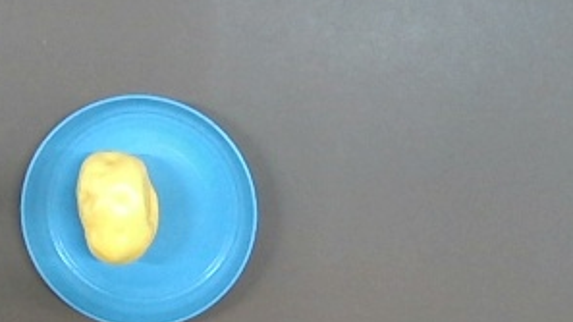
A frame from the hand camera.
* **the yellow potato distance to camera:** 58.7 cm
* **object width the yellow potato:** 6.3 cm
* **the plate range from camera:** 64.3 cm
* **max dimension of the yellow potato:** 8.8 cm
